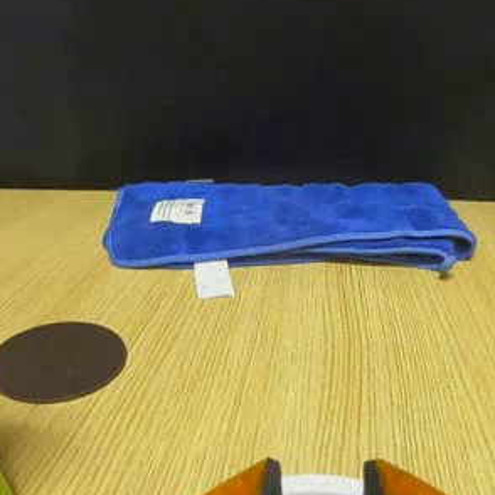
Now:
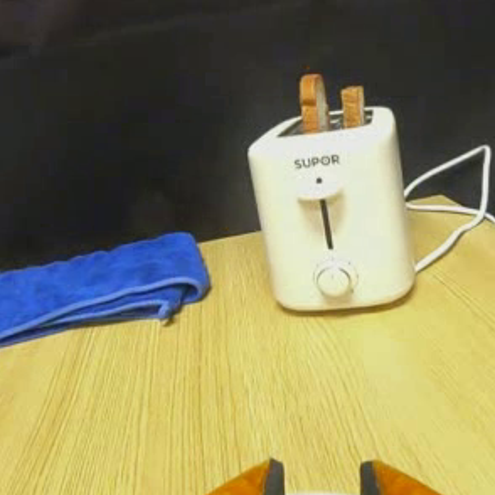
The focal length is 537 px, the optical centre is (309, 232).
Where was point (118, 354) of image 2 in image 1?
[398, 300]
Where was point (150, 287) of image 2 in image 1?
[425, 233]
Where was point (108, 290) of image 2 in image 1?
[376, 227]
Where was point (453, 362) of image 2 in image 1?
out of view
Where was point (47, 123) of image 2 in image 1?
[330, 40]
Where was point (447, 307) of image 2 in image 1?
out of view
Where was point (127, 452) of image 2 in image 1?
[464, 413]
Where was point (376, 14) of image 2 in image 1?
out of view
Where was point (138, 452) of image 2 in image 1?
[478, 415]
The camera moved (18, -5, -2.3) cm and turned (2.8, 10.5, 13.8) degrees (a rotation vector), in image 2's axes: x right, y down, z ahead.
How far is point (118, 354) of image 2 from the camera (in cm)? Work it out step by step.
Same point in image 1: (398, 300)
Lens distortion: too large to triangulate
Estimated depth ~ 45.0 cm
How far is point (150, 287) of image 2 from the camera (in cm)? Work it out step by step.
Same point in image 1: (425, 233)
Lens distortion: too large to triangulate
Estimated depth ~ 52.6 cm
